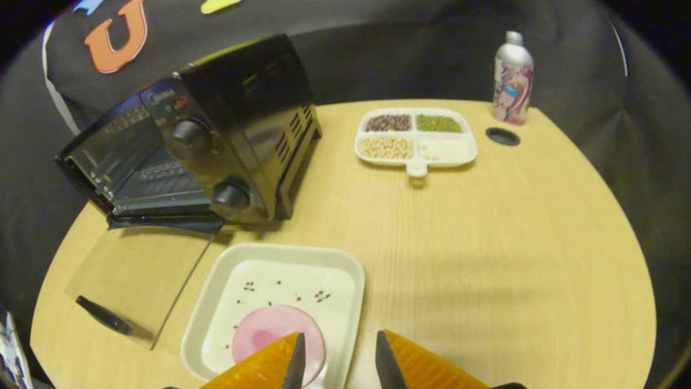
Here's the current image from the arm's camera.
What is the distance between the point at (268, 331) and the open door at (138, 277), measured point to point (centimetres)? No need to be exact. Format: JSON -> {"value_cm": 23}
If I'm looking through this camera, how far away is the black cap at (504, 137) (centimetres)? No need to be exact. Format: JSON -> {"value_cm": 32}
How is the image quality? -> Bright but slightly soft
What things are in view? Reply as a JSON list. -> ["toaster oven", "square white tray", "pink round disc", "divided white dish", "bottle", "small black disc", "wooden table", "orange gripper fingers"]
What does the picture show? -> A gripper reaches over a light wooden table with an open toaster oven, a tray holding a pink disc, a divided dish of grains or beans, and a bottle.
